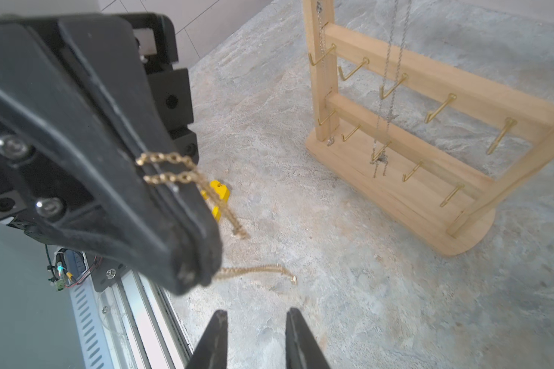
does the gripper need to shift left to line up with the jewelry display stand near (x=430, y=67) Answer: No.
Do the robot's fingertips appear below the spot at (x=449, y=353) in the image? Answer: No.
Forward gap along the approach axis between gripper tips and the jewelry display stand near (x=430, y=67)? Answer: Around 162 mm to go.
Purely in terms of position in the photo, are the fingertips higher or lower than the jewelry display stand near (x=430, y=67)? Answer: The fingertips are lower in the photo.
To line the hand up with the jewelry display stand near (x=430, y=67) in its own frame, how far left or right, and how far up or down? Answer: It's 144 mm right and 70 mm up in the gripper's frame.
